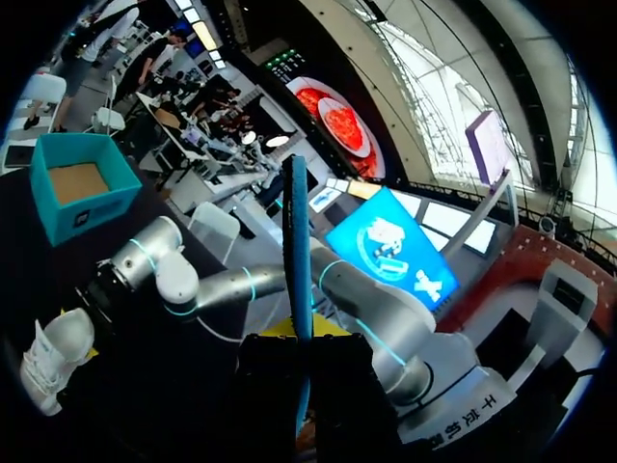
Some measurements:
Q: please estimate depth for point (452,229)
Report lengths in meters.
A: 2.51m
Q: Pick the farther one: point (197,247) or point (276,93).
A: point (276,93)
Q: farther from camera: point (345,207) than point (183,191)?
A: yes
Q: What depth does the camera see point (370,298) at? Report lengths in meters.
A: 0.33m
